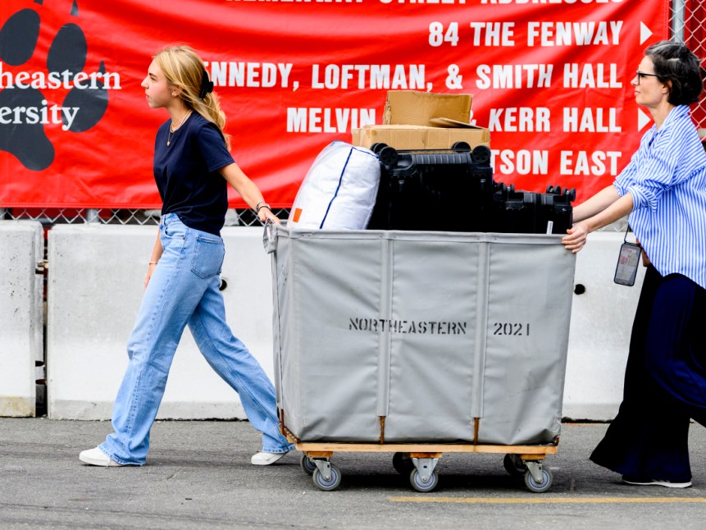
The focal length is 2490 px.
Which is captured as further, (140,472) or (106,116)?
(106,116)

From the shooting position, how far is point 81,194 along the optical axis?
14.2 metres

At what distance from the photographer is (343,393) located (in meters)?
10.1

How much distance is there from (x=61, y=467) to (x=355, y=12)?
4.18m

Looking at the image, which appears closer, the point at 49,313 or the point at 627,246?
the point at 627,246

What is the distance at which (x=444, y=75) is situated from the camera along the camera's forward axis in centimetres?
1445

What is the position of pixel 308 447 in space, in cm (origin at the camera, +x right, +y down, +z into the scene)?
(-18, 74, 1012)

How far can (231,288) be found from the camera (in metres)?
14.0

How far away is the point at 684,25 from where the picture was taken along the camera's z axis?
14657mm

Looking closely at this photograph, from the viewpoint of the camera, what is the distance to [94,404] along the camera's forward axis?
13.7 metres

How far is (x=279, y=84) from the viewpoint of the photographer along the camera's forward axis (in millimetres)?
14379

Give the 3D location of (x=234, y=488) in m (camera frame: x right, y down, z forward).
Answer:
(-0.50, 0.94, 10.47)

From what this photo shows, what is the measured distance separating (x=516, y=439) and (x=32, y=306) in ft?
14.2

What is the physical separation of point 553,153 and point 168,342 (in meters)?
4.05

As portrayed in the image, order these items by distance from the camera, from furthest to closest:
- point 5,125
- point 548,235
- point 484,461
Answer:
point 5,125, point 484,461, point 548,235

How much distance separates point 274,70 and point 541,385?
466 centimetres

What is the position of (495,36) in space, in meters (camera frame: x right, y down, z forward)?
(0.83, -1.33, 14.46)

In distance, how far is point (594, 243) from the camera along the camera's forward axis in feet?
46.8

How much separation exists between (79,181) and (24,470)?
3487mm

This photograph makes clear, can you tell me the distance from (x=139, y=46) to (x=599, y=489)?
4753 mm

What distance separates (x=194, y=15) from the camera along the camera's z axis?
14.3m

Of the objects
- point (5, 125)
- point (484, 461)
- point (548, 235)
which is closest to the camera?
point (548, 235)

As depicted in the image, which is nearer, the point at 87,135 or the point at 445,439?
the point at 445,439
